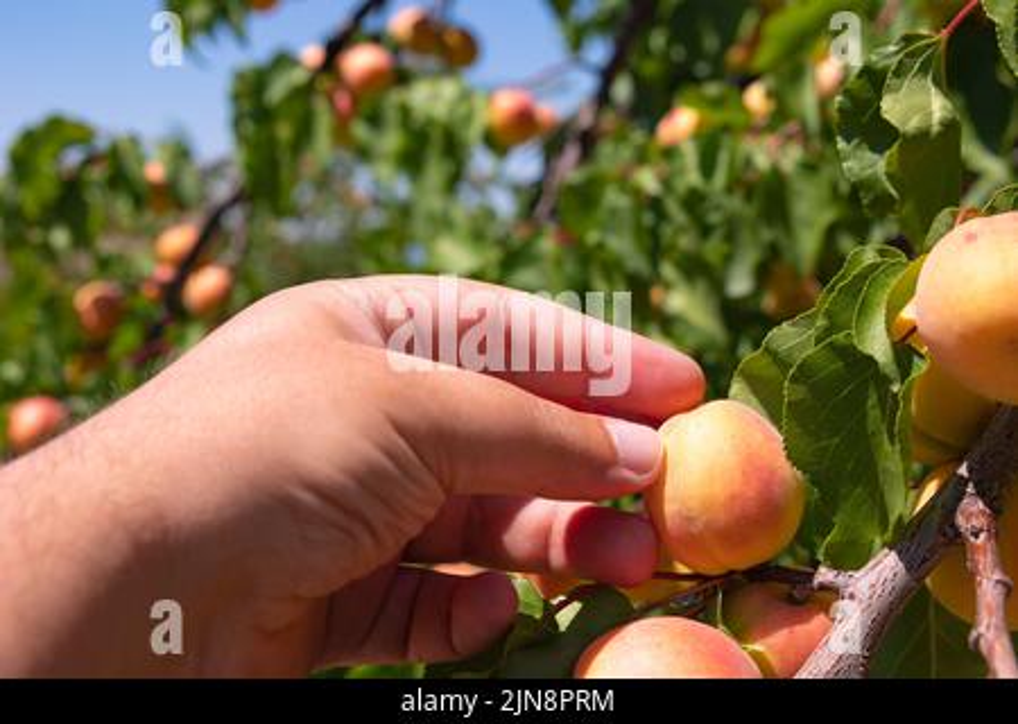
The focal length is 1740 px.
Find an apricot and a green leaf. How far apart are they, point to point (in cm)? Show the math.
Apricot: at (666, 652), depth ≈ 46.6 cm
Green leaf: at (847, 451), depth ≈ 49.0 cm
Offset in the image plane ≈ 7.5 cm
Depth offset = 49.0 − 46.6 = 2.4 cm
Straight-line distance = √(offset in the image plane² + depth offset²) = √(7.5² + 2.4²) = 7.9 cm
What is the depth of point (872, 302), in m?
0.493
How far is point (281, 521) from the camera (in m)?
0.474
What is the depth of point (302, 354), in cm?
48.5
